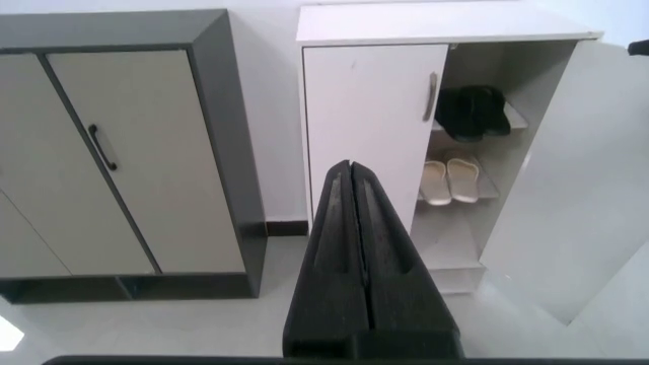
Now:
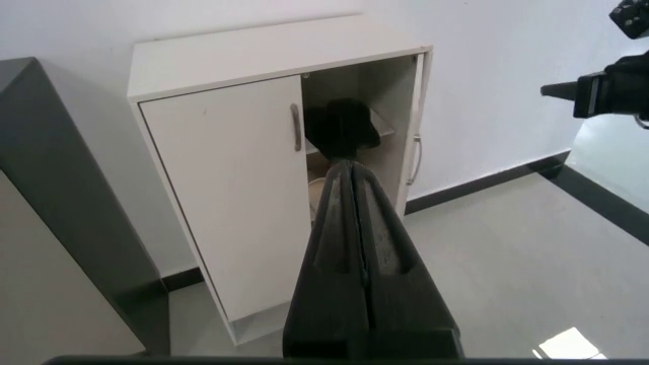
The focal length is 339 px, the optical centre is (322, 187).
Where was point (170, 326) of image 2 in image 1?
[264, 266]
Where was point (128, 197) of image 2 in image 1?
[260, 142]
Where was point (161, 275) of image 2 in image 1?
[266, 219]
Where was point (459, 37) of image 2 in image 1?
[629, 39]
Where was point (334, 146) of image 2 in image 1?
[460, 125]
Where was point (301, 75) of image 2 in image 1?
[449, 45]
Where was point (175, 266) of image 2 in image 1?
[280, 215]
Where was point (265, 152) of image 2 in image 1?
[395, 115]
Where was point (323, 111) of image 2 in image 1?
[456, 92]
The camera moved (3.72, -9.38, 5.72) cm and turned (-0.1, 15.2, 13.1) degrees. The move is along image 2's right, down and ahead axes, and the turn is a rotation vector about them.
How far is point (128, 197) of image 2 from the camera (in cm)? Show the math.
In image 1: (260, 142)
Lens distortion: small
Without the rotation = (260, 142) rotated by (0.1, -15.2, -13.1) degrees = (151, 165)
Parallax in y = 165 - 197 = -32 px
Pixels from centre = 165 - 187 = -22 px
Depth = (focal length * move down - pixels from centre * move ahead) / parallax = (339 * (-9.38) - (-22) * 5.72) / (-32) = (-3179.82 - (-125.84)) / (-32) = -3053.98 / (-32) = 95.4 cm
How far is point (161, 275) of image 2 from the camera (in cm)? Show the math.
In image 1: (266, 219)
Lens distortion: small
Without the rotation = (266, 219) rotated by (0.1, -15.2, -13.1) degrees = (178, 245)
Parallax in y = 245 - 275 = -30 px
Pixels from centre = 245 - 187 = 58 px
Depth = (focal length * move down - pixels from centre * move ahead) / parallax = (339 * (-9.38) - 58 * 5.72) / (-30) = (-3179.82 - 331.76) / (-30) = -3511.58 / (-30) = 117.1 cm
